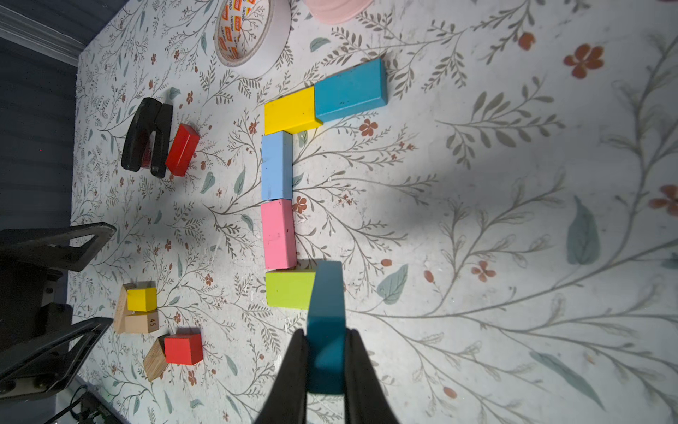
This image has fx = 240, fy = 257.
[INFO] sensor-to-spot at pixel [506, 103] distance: 5.9in
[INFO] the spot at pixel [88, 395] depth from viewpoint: 18.4in
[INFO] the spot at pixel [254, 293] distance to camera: 10.1in
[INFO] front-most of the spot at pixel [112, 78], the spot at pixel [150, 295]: The spot at pixel [150, 295]
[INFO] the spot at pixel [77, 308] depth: 20.8in
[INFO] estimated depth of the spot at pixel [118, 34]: 18.7in
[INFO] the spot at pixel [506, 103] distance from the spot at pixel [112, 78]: 26.4in
